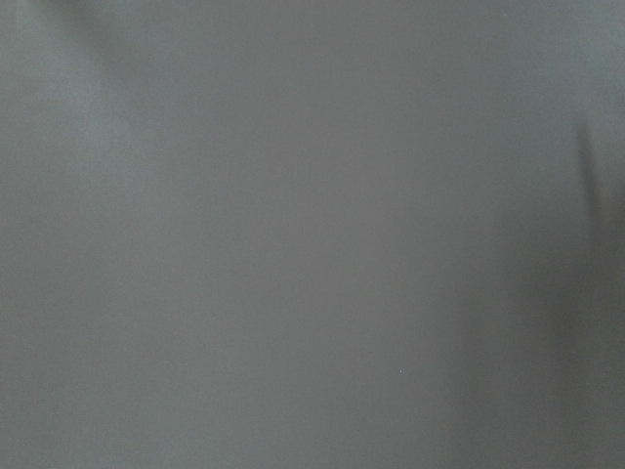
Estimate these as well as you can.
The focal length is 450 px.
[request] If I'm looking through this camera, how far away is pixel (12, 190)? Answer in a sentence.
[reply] Relative to the camera, pixel (12, 190) sits at a depth of 16.6 inches.
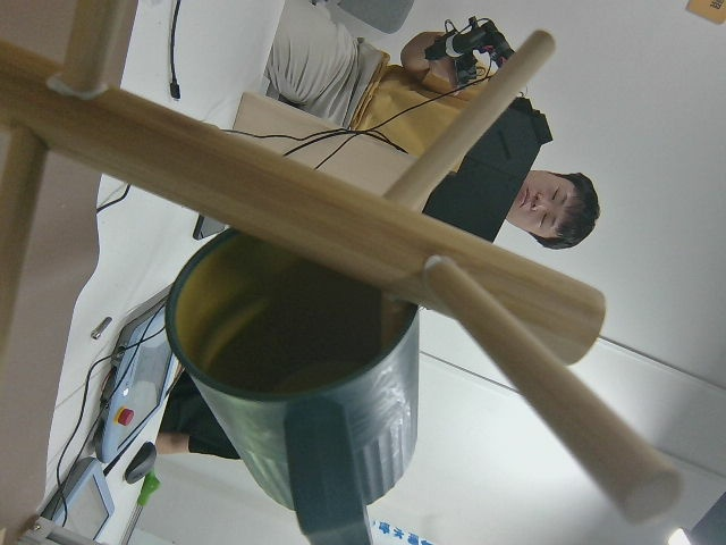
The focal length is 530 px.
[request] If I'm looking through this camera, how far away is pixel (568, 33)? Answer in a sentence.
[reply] Relative to the camera, pixel (568, 33) sits at a depth of 80.5 inches.
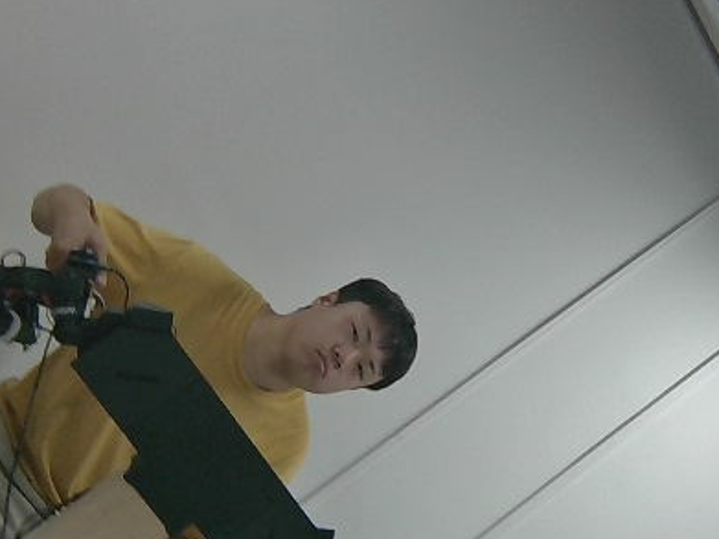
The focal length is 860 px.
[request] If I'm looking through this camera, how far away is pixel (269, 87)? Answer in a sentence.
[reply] Relative to the camera, pixel (269, 87) sits at a depth of 94.9 inches.
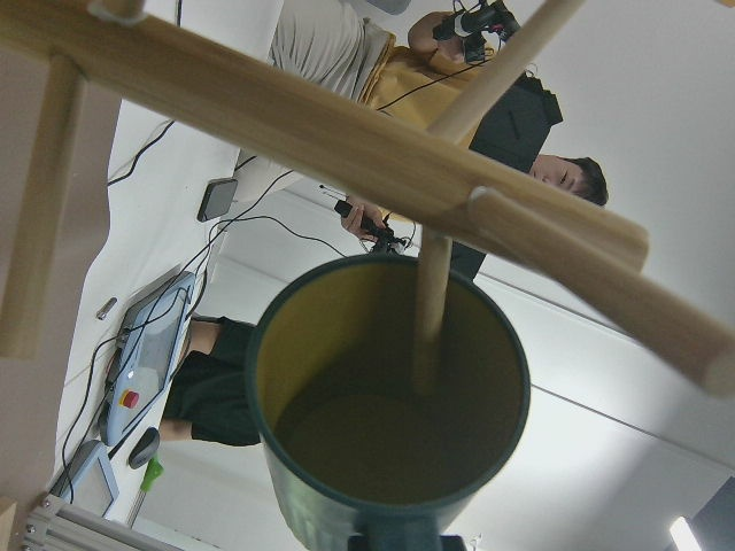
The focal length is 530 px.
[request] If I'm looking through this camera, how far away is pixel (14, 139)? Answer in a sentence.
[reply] Relative to the camera, pixel (14, 139) sits at a depth of 12.3 inches.
